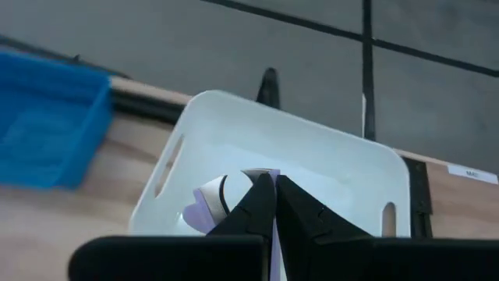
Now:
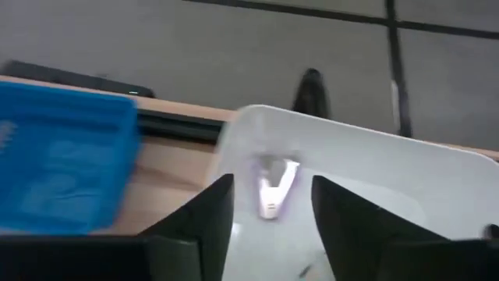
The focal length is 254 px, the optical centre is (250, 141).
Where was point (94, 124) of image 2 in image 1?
[69, 97]
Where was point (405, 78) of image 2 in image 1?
[374, 92]
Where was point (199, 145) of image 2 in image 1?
[164, 125]
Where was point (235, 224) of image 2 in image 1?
[188, 193]
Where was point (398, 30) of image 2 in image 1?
[373, 47]
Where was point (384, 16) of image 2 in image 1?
[361, 32]
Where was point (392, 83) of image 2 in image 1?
[363, 95]
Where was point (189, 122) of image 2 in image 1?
[157, 104]
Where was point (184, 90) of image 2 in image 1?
[163, 81]
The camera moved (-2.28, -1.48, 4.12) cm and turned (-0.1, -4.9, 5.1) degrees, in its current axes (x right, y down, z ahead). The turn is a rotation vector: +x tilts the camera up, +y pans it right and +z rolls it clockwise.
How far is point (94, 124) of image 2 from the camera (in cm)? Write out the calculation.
Match in image 1: (69, 97)
Lens distortion: small
Without the rotation = (69, 97) rotated by (0.1, 4.9, -5.1) degrees = (97, 113)
Parallax in y = 113 - 124 = -11 px
Pixels from centre = 113 - 141 = -28 px
Depth = (focal length × move down - pixels from centre × move ahead) / parallax = (254 × (-1.48) - (-28) × 4.12) / (-11) = (-375.92 - (-115.36)) / (-11) = -260.56 / (-11) = 23.7 cm
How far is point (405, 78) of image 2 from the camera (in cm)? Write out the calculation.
Match in image 1: (374, 92)
Lens distortion: small
Without the rotation = (374, 92) rotated by (0.1, 4.9, -5.1) degrees = (397, 77)
Parallax in x = 397 - 405 = -8 px, too small to triangulate
Estimated depth ≈ 138.3 cm
